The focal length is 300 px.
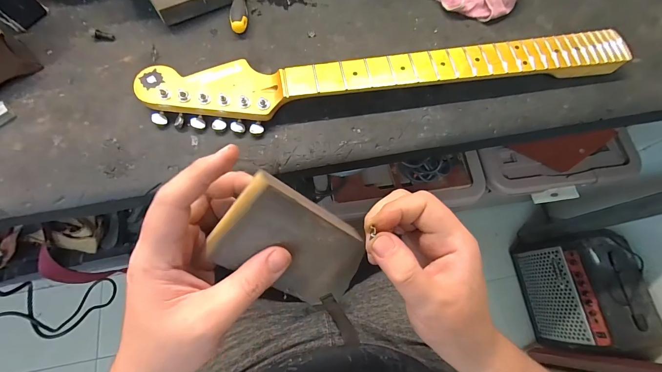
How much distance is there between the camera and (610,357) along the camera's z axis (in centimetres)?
79.5

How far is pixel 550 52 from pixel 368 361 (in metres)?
0.46

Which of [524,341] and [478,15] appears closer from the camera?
[478,15]

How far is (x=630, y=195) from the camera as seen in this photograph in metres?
0.83

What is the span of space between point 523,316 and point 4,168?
1353mm

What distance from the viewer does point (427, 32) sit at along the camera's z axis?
1.447 ft

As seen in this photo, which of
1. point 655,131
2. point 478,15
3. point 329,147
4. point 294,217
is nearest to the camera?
point 294,217

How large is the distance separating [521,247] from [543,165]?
0.39m

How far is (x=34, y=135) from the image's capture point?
0.36 m

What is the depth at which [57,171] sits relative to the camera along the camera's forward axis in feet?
1.15

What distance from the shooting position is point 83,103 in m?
0.39

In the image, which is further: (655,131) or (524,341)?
(524,341)

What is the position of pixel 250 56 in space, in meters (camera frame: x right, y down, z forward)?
(-0.112, -0.181, 0.417)

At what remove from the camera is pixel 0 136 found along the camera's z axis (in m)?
0.36

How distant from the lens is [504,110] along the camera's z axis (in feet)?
1.33

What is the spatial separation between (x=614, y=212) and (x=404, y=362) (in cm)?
84.9

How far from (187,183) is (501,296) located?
49.24 inches

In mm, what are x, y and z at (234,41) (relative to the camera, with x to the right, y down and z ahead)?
(-137, -204, 424)

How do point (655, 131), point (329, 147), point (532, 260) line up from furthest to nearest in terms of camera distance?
point (532, 260), point (655, 131), point (329, 147)

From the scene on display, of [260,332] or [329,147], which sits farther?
[260,332]

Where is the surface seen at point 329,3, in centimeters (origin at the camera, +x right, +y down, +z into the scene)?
(-0.3, -27.8, 45.5)

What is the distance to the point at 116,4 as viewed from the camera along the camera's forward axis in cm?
43.7

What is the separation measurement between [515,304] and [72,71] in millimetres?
1345
